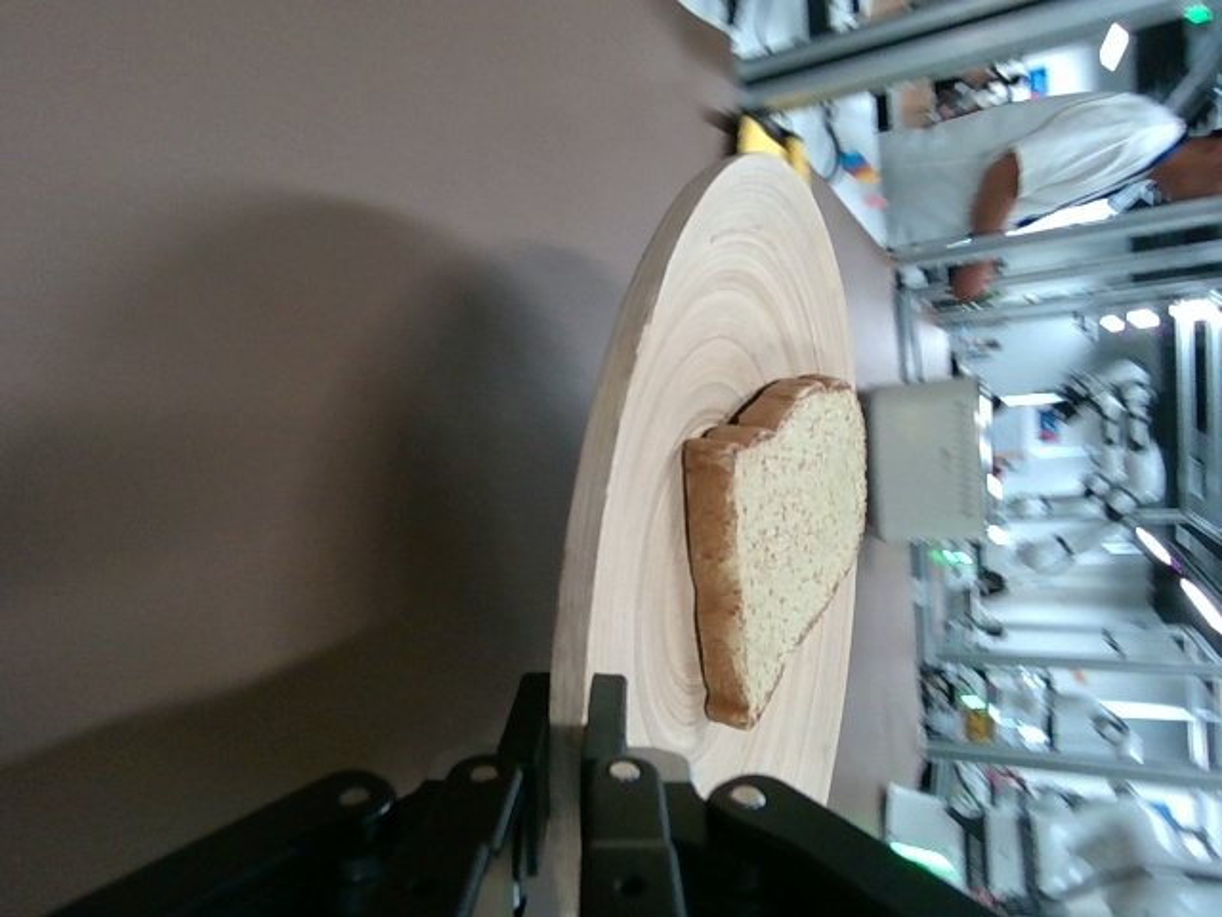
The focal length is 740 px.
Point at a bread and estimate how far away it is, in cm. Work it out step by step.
Position in the image: (774, 535)
Opposite edges: (770, 384), (784, 663)
Size in pixels = √((784 − 770)² + (663 − 384)²) = 279 px
Actual size ≈ 11.2 cm
Distance from the camera = focal length × actual size ÷ size in pixels = 740 × 11.2 ÷ 279 = 29.7 cm
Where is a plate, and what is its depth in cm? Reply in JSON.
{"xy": [659, 478], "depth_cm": 23.5}
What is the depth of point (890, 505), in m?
1.14
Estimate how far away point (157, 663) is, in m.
0.17
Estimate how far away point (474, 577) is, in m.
0.27
